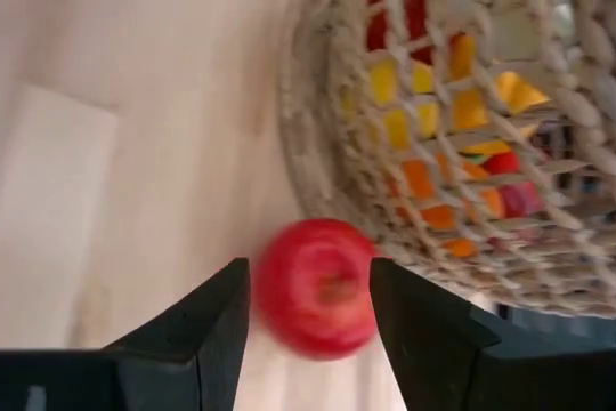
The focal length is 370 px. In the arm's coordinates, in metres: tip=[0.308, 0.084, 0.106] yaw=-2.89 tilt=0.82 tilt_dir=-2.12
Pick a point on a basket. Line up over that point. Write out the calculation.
Basket: pixel (568, 270)
Where the gripper would land: (163, 271)
Error right in the picture ≈ 0.152 m
Error up in the picture ≈ 0.001 m
Picture right, in the arm's axes = (cos(yaw), sin(yaw)) = (cos(-2.89), sin(-2.89)) = (-0.969, -0.249)
Picture up, in the arm's axes = (-sin(yaw), cos(yaw)) = (0.249, -0.969)
Move = error right × picture right + error up × picture up = 0.152 × (-0.969, -0.249) + 0.001 × (0.249, -0.969) = (-0.147, -0.039) m
Goal = tip + move = (0.308, 0.084) + (-0.147, -0.039) = (0.161, 0.045) m
Distance to move = √((-0.147)² + (-0.039)²) = 0.152 m
Lined up before moving (within 0.02 m)? 0.152 ≥ 0.02, so no
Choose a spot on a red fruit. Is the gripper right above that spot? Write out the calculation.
Red fruit: pixel (311, 300)
Where the gripper would land: (163, 271)
Error right in the picture ≈ 0.058 m
Error up in the picture ≈ -0.015 m
Picture right, in the arm's axes = (cos(yaw), sin(yaw)) = (cos(-2.89), sin(-2.89)) = (-0.969, -0.249)
Picture up, in the arm's axes = (-sin(yaw), cos(yaw)) = (0.249, -0.969)
Move = error right × picture right + error up × picture up = 0.058 × (-0.969, -0.249) + (-0.015) × (0.249, -0.969) = (-0.060, 0.000) m
Goal = tip + move = (0.308, 0.084) + (-0.060, 0.000) = (0.248, 0.084) m
Distance to move = √((-0.060)² + 0.000²) = 0.060 m
Lined up (within 0.02 m)? 0.060 ≥ 0.02, so no
